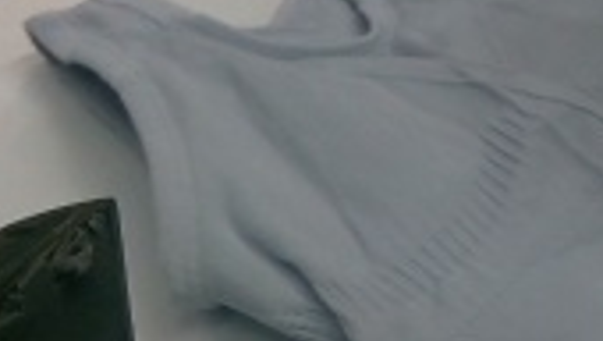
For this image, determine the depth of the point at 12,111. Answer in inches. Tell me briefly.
The range from the camera to the point at 12,111 is 14.5 in.
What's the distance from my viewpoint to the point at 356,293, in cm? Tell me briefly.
The distance from the camera to the point at 356,293 is 22.9 cm.
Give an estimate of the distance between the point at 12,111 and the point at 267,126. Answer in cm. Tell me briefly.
The point at 12,111 and the point at 267,126 are 14.6 cm apart.
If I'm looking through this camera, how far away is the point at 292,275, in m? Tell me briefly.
In this image, the depth of the point at 292,275 is roughly 0.238 m.
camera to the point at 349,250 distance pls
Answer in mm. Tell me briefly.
The point at 349,250 sits 243 mm from the camera.
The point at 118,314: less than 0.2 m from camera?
Yes
